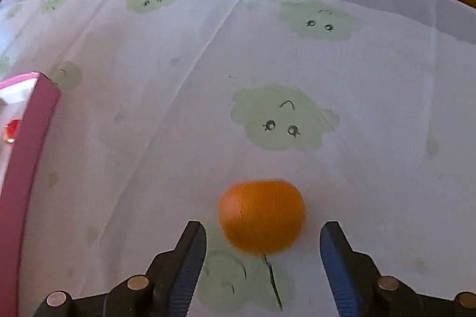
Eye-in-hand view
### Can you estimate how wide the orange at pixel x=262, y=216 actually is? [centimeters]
3.9 cm

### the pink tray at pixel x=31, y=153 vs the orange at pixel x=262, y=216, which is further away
The pink tray

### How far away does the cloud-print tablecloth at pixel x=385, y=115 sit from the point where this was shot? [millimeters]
167 mm

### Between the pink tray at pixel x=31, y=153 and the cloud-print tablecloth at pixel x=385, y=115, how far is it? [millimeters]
263 mm

